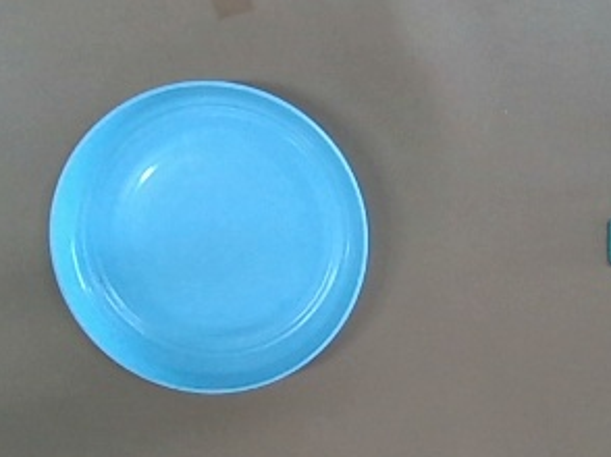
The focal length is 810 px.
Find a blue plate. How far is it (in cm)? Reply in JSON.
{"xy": [206, 227], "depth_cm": 51.8}
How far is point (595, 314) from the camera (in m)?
0.533
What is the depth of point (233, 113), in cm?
50.4
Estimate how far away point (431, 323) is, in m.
0.533
